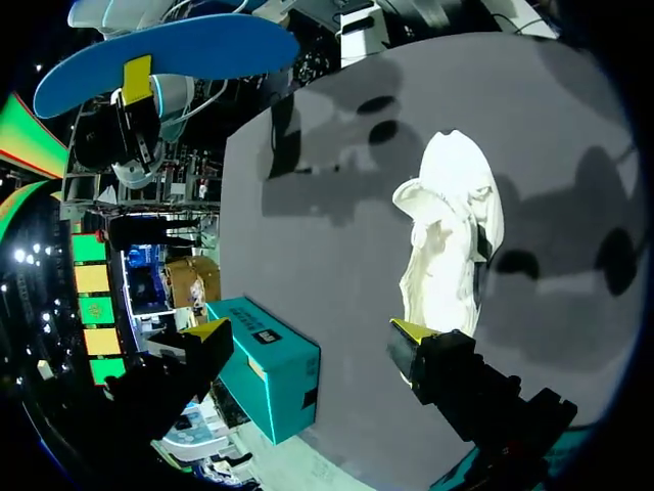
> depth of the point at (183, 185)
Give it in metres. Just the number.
2.0
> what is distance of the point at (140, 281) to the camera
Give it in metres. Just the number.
4.0
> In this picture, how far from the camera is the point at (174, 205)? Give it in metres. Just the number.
2.1
